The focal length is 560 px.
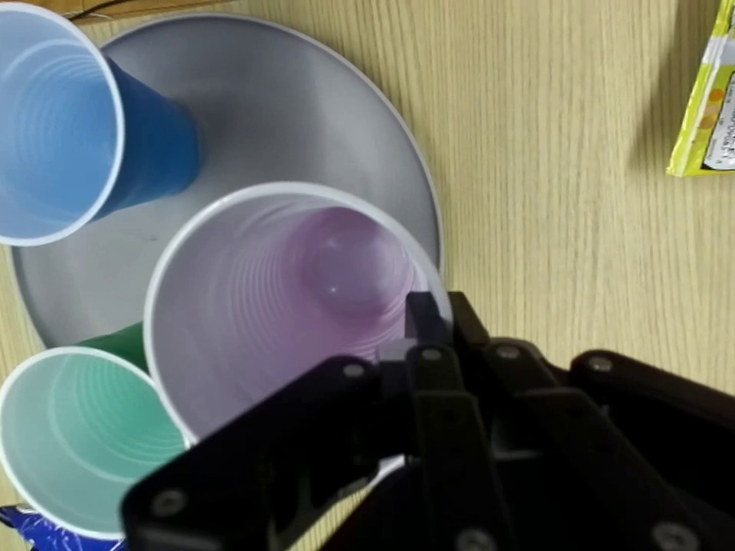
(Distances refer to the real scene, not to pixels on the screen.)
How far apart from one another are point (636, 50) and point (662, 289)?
128 mm

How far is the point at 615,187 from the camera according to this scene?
1.017ft

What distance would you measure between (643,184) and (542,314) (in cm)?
8.7

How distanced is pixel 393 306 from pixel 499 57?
0.487ft

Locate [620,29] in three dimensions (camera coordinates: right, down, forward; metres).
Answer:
(0.129, -0.126, 0.294)

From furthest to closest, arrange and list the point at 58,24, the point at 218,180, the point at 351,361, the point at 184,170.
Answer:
the point at 218,180 → the point at 184,170 → the point at 58,24 → the point at 351,361

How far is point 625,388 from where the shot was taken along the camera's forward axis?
115 mm

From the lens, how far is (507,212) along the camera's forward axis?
1.042 feet

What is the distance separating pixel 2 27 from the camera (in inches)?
8.04

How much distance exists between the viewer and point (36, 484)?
0.803 feet

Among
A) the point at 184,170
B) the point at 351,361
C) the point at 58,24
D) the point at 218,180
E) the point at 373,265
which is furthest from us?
the point at 218,180

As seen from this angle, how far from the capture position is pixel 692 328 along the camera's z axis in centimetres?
32.0

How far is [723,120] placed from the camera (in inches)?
10.56

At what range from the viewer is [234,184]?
327 mm

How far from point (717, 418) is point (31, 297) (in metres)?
0.36

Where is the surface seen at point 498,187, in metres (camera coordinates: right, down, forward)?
(0.072, -0.049, 0.315)

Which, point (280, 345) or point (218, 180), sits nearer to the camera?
point (280, 345)

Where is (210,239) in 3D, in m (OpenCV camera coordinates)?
(-0.046, -0.010, 0.161)

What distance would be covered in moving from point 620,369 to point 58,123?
265mm

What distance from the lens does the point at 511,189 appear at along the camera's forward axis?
31.5cm

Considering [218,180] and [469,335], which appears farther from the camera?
[218,180]

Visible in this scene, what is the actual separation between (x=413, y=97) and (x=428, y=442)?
0.826ft

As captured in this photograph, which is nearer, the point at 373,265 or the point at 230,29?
the point at 373,265
